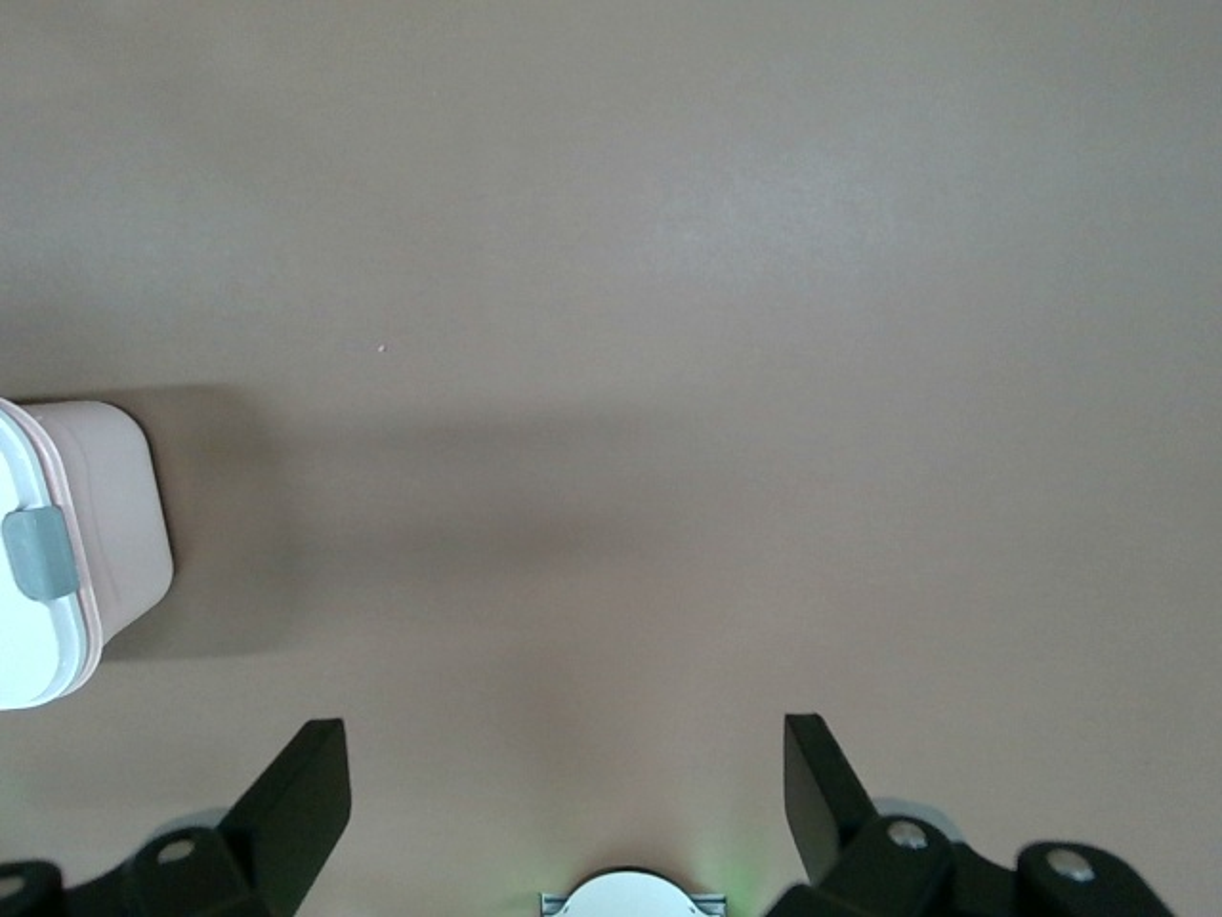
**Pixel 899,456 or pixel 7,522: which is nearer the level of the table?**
pixel 899,456

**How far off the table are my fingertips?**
18.8 inches

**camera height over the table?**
24.5 inches

